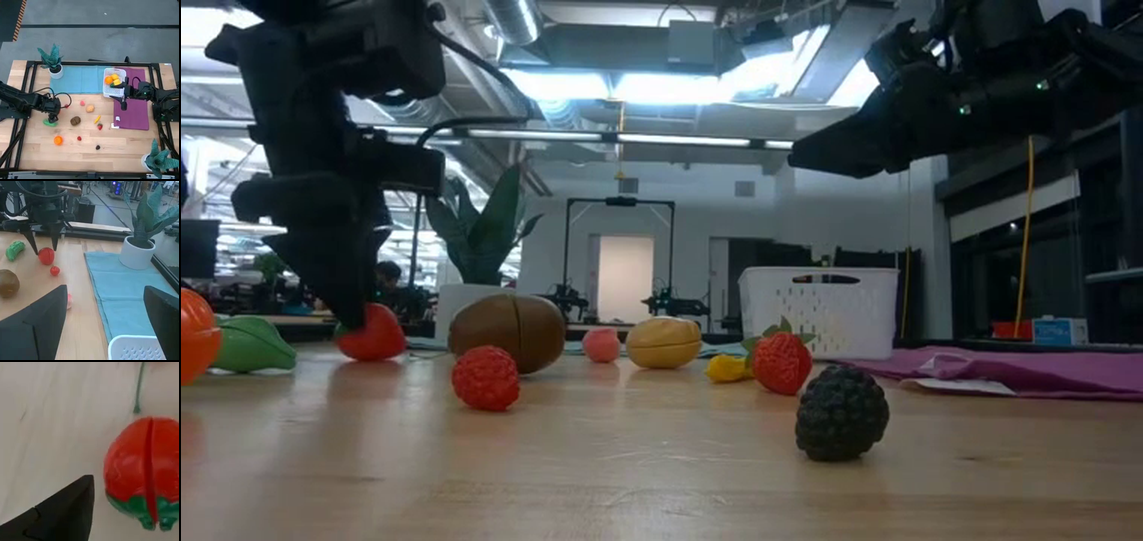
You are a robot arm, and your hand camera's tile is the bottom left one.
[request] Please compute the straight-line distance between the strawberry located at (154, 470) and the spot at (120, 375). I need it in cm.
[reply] 6.1 centimetres
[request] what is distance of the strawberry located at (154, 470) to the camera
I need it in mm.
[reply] 92 millimetres
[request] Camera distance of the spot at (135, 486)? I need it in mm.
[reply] 94 millimetres
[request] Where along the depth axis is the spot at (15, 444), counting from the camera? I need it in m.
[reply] 0.148 metres
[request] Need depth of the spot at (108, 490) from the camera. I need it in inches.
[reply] 4.1 inches
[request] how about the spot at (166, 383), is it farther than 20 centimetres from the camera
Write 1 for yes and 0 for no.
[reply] 0
